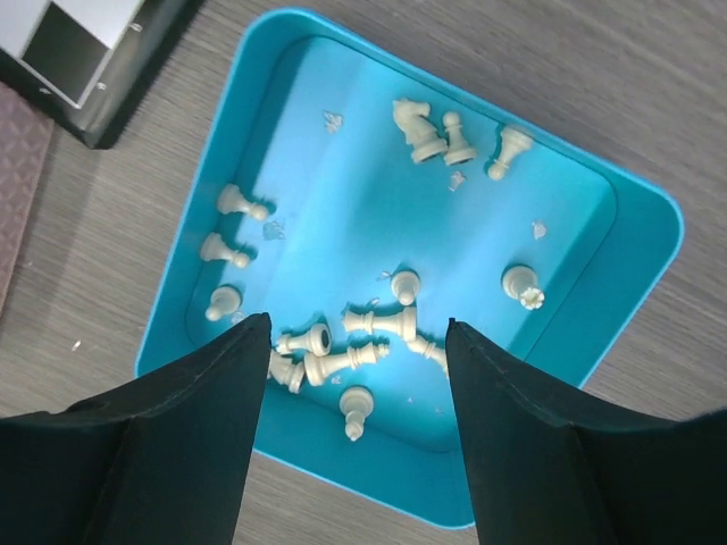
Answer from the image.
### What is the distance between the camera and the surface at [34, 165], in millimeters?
226 mm.

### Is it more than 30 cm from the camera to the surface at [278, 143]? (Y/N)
N.

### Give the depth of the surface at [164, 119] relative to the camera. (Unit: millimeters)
223 mm.

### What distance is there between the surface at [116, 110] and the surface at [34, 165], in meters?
0.058 m.

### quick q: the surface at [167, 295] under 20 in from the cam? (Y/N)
Y.

